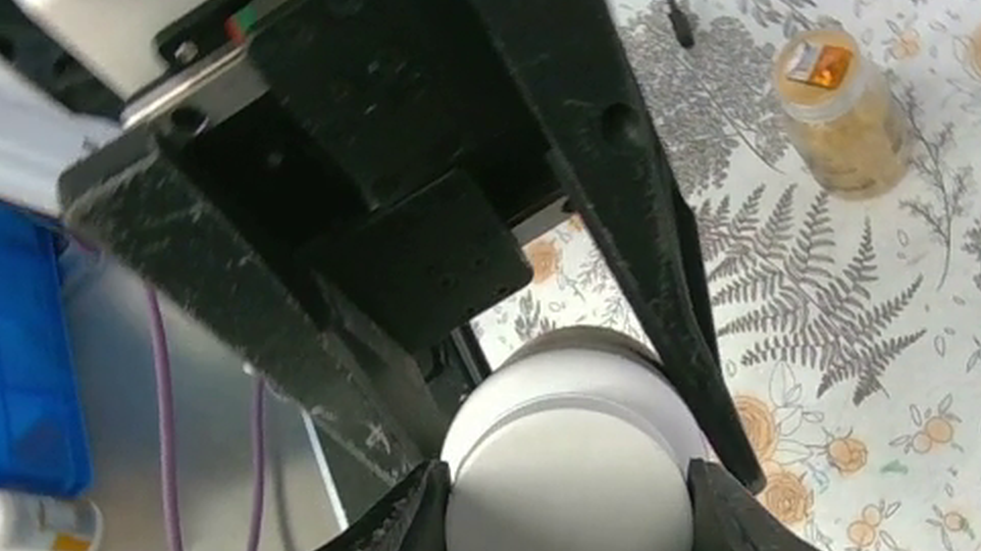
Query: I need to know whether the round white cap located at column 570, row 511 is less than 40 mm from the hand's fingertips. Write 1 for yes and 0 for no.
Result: 1
